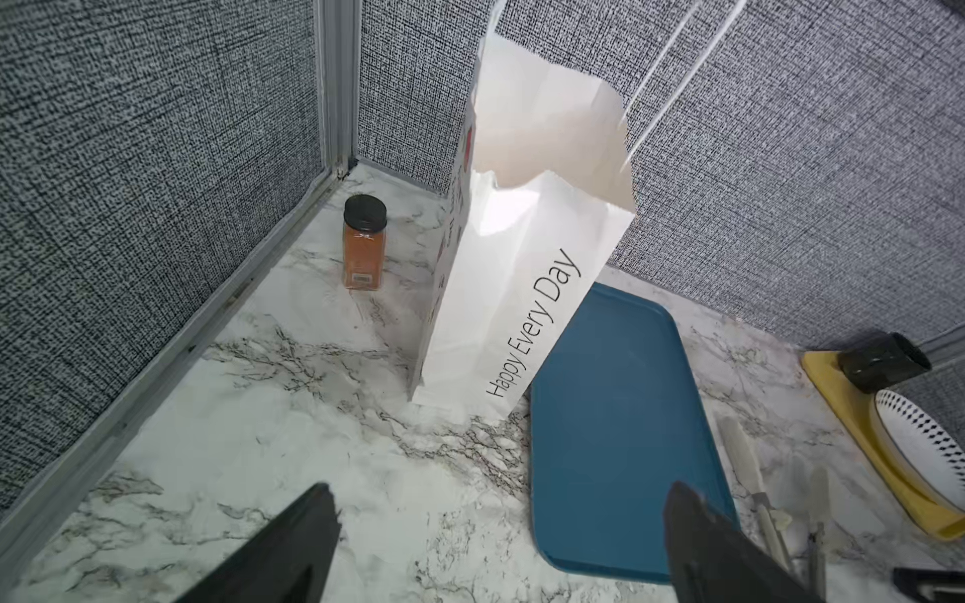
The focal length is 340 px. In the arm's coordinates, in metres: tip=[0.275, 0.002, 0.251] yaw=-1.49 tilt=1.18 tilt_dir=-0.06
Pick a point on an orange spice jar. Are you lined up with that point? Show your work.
Orange spice jar: at (364, 251)
Where the gripper would land, going straight down: (389, 564)
Error right in the picture ≈ -0.083 m
Error up in the picture ≈ 0.256 m
Picture right, in the arm's axes = (cos(yaw), sin(yaw)) = (cos(-1.49), sin(-1.49)) = (0.081, -0.997)
Picture up, in the arm's axes = (-sin(yaw), cos(yaw)) = (0.997, 0.081)
Move = error right × picture right + error up × picture up = -0.083 × (0.081, -0.997) + 0.256 × (0.997, 0.081) = (0.249, 0.103) m
Goal = tip + move = (0.275, 0.002) + (0.249, 0.103) = (0.524, 0.105) m
Length of the move = √(0.249² + 0.103²) = 0.269 m
Lined up (within 0.02 m)? 0.269 ≥ 0.02, so no
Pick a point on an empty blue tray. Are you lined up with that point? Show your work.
Empty blue tray: at (616, 417)
Where the gripper would land, going straight down: (389, 564)
Error right in the picture ≈ 0.252 m
Error up in the picture ≈ 0.145 m
Picture right, in the arm's axes = (cos(yaw), sin(yaw)) = (cos(-1.49), sin(-1.49)) = (0.081, -0.997)
Picture up, in the arm's axes = (-sin(yaw), cos(yaw)) = (0.997, 0.081)
Move = error right × picture right + error up × picture up = 0.252 × (0.081, -0.997) + 0.145 × (0.997, 0.081) = (0.165, -0.239) m
Goal = tip + move = (0.275, 0.002) + (0.165, -0.239) = (0.440, -0.237) m
Length of the move = √(0.165² + (-0.239)²) = 0.290 m
Lined up (within 0.02 m)? 0.290 ≥ 0.02, so no
